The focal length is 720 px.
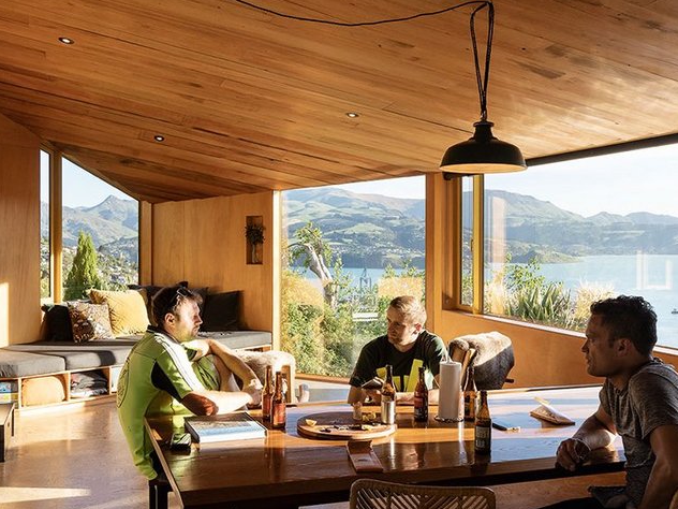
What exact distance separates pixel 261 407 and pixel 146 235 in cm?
680

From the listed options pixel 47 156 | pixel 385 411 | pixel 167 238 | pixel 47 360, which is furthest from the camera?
pixel 167 238

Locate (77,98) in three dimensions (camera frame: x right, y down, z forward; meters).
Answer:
(-2.15, -1.29, 5.76)

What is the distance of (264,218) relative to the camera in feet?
26.3

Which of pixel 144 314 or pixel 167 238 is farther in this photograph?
pixel 167 238

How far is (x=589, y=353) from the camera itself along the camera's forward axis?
101 inches

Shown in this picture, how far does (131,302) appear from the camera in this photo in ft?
25.4

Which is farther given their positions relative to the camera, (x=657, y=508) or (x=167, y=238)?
(x=167, y=238)

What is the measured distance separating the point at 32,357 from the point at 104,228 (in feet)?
9.76

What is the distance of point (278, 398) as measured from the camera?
9.61 feet

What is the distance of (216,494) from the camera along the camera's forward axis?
2113 mm

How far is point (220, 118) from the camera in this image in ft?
18.7

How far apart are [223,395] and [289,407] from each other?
0.34m

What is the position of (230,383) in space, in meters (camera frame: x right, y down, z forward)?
(-0.62, 0.73, 4.11)

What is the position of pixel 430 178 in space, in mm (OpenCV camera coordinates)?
(841, -703, 6763)

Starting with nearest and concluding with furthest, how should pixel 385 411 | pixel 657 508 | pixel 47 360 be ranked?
pixel 657 508 < pixel 385 411 < pixel 47 360

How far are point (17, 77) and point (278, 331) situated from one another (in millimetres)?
3907

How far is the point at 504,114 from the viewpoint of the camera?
4627 millimetres

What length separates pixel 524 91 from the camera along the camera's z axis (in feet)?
13.7

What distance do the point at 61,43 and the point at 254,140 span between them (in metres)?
2.05

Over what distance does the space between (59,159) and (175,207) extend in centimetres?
169

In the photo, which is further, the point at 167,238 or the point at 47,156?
the point at 167,238

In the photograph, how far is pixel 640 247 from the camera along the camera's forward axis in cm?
512
